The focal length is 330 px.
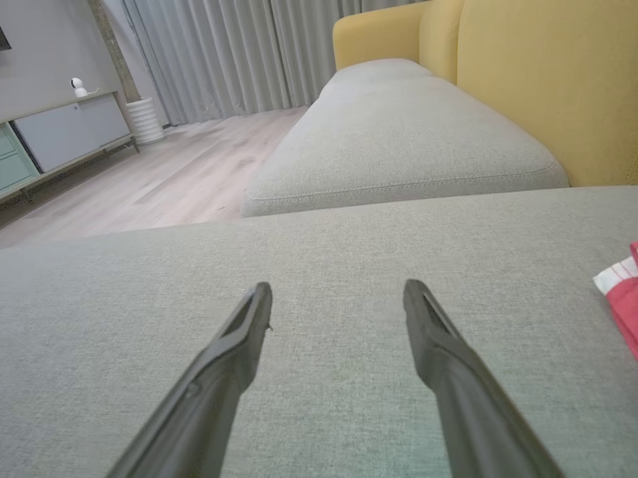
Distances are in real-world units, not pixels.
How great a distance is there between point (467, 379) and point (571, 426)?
11.4 cm

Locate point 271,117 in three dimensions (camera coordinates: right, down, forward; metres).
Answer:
(-0.452, -1.164, 3.261)

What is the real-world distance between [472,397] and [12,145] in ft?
8.447

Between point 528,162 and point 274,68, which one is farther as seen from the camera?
point 274,68

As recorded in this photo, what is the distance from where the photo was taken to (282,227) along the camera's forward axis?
35.4 centimetres

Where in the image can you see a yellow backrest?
(605,86)

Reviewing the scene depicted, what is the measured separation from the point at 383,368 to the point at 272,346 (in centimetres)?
6.9

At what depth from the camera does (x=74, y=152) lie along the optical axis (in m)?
2.257

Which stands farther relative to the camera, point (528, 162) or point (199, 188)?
point (199, 188)

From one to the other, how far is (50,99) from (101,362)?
3.047m

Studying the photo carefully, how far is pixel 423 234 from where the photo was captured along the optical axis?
28.5cm

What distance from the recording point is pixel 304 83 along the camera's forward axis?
3424mm

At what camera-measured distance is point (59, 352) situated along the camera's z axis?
0.751 ft

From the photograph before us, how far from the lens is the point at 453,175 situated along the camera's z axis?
49.9cm

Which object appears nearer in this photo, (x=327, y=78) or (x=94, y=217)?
(x=94, y=217)

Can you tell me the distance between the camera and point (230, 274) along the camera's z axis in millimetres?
275

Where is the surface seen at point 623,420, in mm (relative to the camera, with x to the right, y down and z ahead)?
(134, 80, 128)

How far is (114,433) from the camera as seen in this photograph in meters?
0.167
